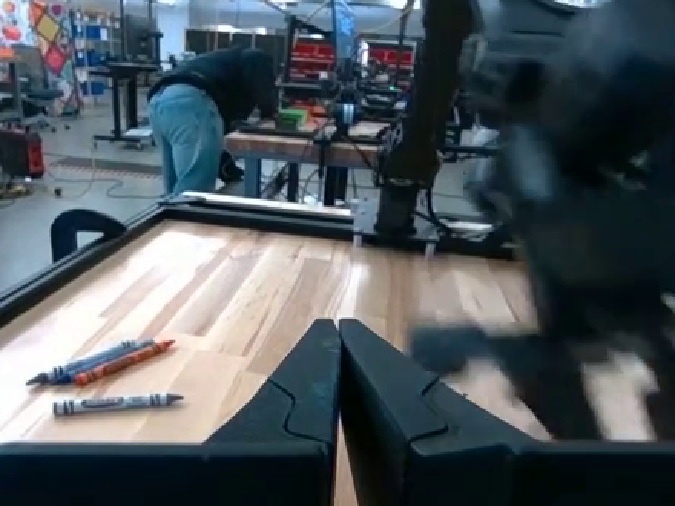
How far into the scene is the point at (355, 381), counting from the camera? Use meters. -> 0.085 m, roughly.
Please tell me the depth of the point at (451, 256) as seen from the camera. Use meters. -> 0.753 m from the camera.
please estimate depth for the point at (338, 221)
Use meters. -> Close to 0.817 m.
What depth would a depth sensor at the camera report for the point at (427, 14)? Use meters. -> Its depth is about 0.514 m.
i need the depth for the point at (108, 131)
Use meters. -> Approximately 5.439 m.
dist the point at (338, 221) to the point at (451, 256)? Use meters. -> Roughly 0.188 m.
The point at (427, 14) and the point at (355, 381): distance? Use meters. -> I'd say 0.511 m.
